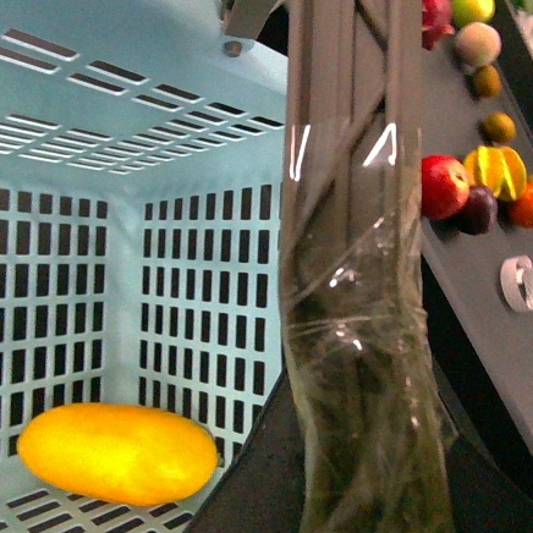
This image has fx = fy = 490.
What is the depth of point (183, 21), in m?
0.13
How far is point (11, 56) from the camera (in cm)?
15.5
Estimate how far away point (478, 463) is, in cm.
6.5
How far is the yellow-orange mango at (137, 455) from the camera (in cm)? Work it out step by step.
True span ~ 11.9 cm
Edges: (19, 436), (217, 469)
Span in the image = sqrt((217 - 19)**2 + (469 - 436)**2) = 201 px
Depth = focal length * true span / span in the image = 490 * 11.9 / 201 = 29.0 cm
